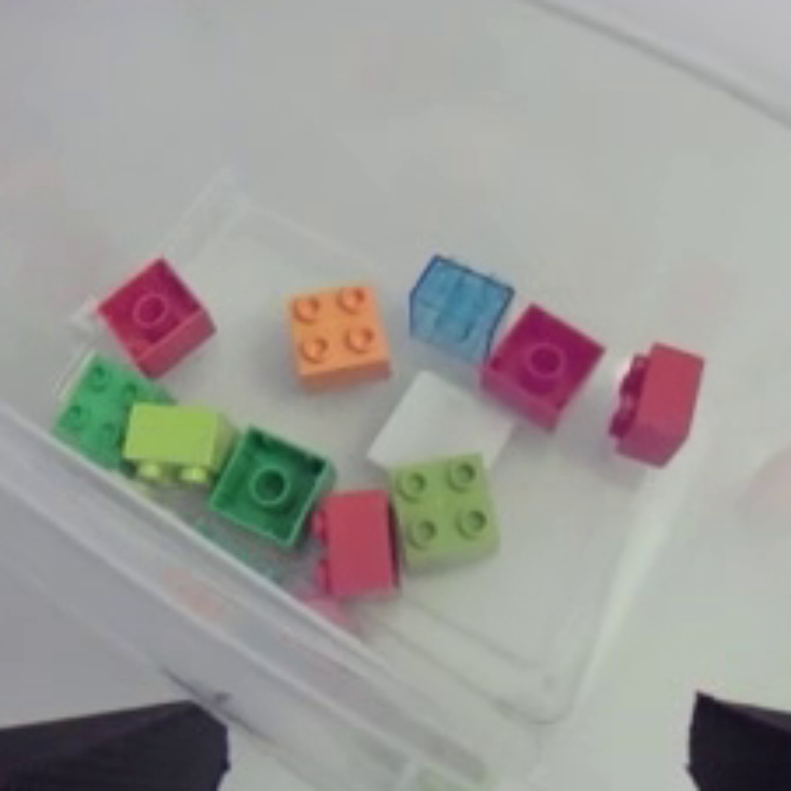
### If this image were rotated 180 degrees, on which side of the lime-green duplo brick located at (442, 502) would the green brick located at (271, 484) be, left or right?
right

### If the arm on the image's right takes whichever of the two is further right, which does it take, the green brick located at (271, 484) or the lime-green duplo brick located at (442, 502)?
the lime-green duplo brick

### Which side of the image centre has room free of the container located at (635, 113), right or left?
left

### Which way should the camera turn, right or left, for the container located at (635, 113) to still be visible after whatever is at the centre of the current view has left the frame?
right

